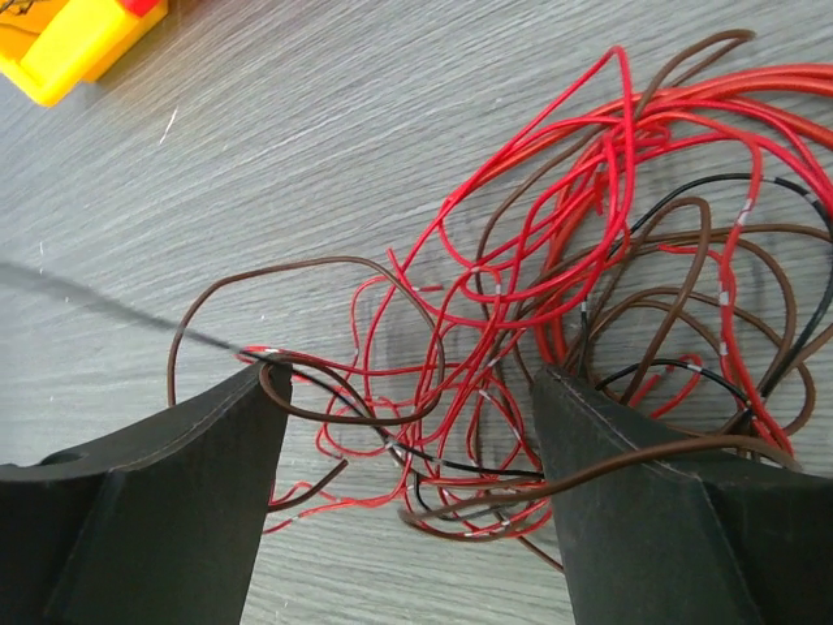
range to the yellow bin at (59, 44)	30 centimeters
end effector lateral offset to the yellow bin	left 21 centimeters
